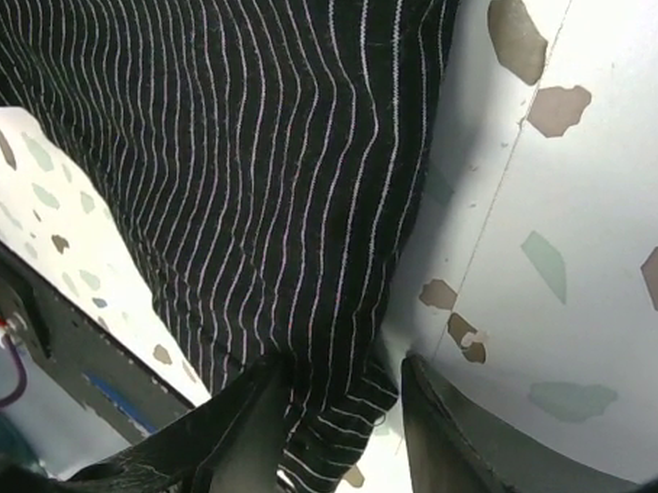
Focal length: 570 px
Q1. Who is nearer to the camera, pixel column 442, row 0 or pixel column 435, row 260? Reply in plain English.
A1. Comparing pixel column 442, row 0 with pixel column 435, row 260, the nearer to the camera is pixel column 442, row 0.

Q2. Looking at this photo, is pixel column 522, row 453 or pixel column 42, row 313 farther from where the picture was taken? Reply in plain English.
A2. Looking at pixel column 522, row 453 and pixel column 42, row 313, the one further back is pixel column 42, row 313.

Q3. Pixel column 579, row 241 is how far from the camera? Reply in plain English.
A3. Along the camera's viewing axis, pixel column 579, row 241 is 3.9 inches out.

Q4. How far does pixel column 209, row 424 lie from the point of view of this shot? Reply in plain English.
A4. In this image, the depth of pixel column 209, row 424 is roughly 3.7 inches.

